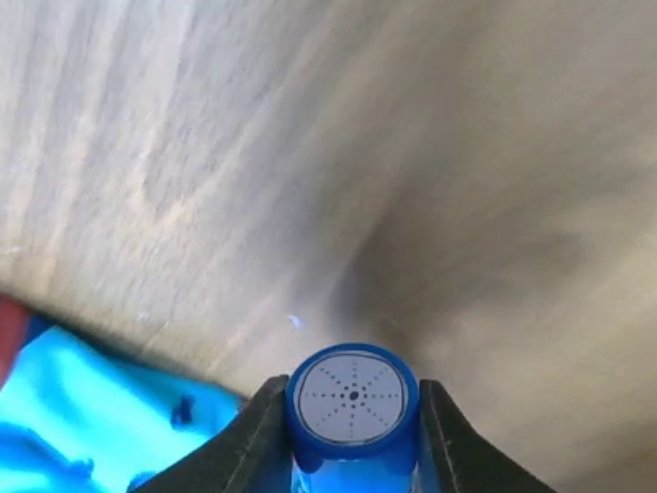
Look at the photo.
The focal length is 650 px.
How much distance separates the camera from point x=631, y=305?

141 mm

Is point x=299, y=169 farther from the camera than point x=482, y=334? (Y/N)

N

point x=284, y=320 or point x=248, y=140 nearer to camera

point x=248, y=140

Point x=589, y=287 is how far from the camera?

139 mm

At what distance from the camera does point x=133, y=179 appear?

142 mm

